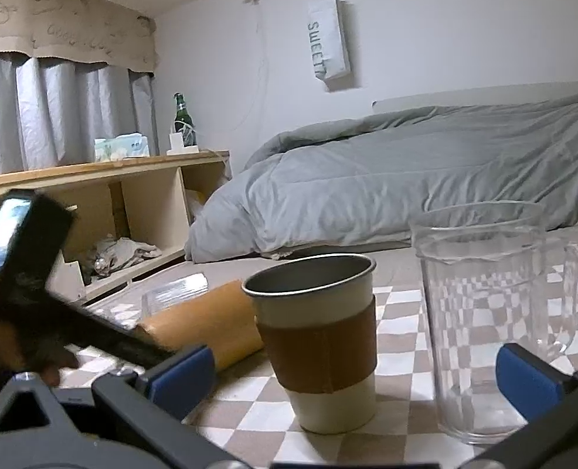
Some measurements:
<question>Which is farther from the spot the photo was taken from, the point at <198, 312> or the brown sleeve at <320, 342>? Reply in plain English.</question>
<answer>The more distant is the point at <198, 312>.</answer>
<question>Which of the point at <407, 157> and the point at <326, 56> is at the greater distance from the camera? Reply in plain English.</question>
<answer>The point at <326, 56> is deeper.</answer>
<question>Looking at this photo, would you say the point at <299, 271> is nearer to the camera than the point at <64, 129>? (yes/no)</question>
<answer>Yes</answer>
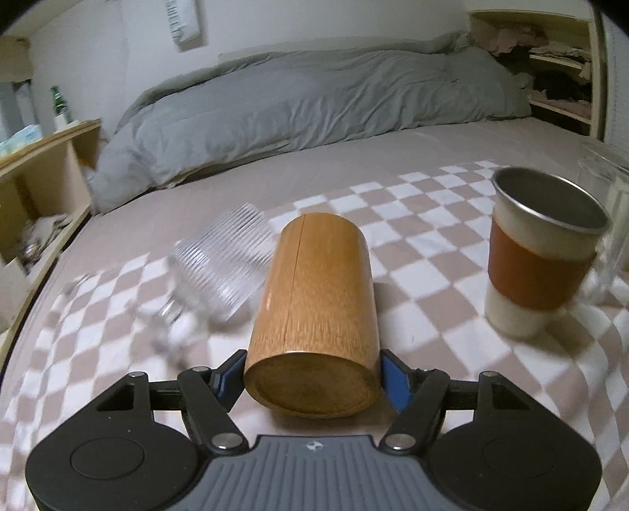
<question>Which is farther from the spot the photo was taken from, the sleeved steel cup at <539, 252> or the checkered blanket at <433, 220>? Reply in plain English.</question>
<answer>The more distant is the checkered blanket.</answer>
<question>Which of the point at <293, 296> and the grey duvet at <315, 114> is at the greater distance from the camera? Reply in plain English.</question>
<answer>The grey duvet at <315, 114> is deeper.</answer>
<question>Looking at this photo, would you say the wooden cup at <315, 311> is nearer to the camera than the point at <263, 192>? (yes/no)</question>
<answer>Yes</answer>
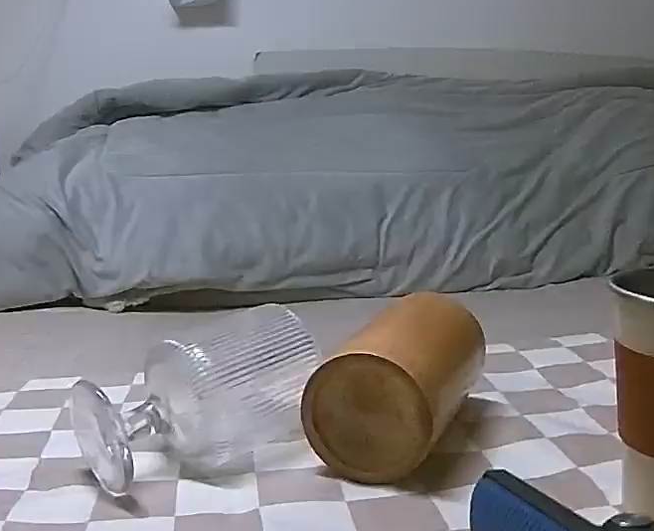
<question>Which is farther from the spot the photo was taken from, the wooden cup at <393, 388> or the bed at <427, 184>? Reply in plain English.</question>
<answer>The more distant is the bed.</answer>
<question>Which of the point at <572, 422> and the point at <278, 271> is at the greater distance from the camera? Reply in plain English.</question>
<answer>The point at <278, 271> is deeper.</answer>
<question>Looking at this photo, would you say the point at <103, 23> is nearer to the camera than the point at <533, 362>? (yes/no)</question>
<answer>No</answer>
